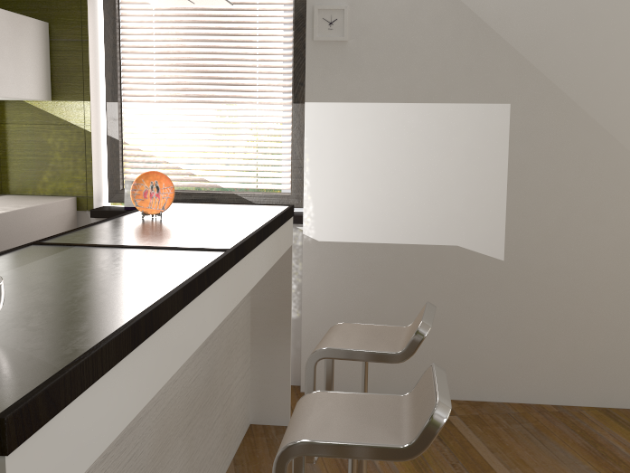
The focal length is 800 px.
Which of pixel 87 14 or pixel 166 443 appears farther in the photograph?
pixel 87 14

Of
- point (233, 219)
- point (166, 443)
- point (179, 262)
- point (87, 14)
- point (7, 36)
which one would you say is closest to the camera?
point (179, 262)

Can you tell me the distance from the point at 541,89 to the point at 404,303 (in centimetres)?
136

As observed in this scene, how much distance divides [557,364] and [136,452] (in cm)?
286

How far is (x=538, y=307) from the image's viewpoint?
440 cm

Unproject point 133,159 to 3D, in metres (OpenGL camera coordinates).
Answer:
(-1.09, 0.46, -4.84)

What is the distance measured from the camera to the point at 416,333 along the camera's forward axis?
2765mm

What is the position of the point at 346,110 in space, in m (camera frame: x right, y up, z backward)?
(0.17, 0.68, -4.37)

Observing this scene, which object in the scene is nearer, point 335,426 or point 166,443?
point 335,426

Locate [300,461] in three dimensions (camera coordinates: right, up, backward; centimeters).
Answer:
(-4, -68, -240)

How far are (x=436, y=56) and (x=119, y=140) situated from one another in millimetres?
1914

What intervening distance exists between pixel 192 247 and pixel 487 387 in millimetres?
2505

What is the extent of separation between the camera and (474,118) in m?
4.30

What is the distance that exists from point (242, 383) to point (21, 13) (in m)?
2.48

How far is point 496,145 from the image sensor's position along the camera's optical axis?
14.1 feet

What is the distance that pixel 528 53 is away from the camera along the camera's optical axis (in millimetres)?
4230

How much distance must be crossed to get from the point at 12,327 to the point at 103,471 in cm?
63

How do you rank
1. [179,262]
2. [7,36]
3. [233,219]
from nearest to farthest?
[179,262] → [233,219] → [7,36]

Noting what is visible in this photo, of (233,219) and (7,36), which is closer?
(233,219)

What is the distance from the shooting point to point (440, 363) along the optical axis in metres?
4.50

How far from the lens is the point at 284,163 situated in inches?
187

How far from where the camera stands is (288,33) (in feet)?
15.3

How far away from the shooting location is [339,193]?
174 inches
